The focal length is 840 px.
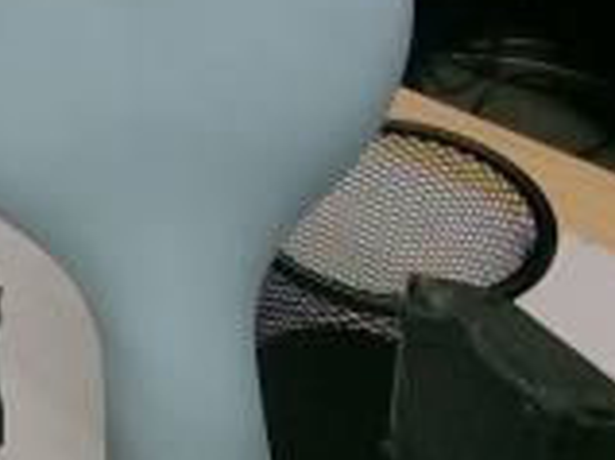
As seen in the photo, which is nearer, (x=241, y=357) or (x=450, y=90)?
(x=241, y=357)

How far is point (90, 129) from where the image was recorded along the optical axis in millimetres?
88

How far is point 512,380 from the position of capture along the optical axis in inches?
3.26

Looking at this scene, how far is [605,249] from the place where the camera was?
45.0 centimetres

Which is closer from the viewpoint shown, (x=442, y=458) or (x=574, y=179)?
(x=442, y=458)

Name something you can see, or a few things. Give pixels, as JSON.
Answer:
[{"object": "mesh cup", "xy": [404, 260]}]

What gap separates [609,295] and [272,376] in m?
0.187

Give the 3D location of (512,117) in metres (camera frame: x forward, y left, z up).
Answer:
(1.829, -0.395, 0.222)

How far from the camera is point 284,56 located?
0.092 metres

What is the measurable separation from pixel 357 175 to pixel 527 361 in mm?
208

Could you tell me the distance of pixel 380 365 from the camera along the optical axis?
9.31 inches

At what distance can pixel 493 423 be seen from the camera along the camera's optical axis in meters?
0.085

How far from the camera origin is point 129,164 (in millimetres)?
89

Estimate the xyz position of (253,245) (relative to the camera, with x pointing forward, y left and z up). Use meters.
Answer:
(0.092, 0.006, -0.002)

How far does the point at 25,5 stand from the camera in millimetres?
88

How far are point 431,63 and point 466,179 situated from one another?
1749mm

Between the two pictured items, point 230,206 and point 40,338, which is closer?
point 230,206

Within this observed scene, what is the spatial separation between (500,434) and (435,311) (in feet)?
0.058
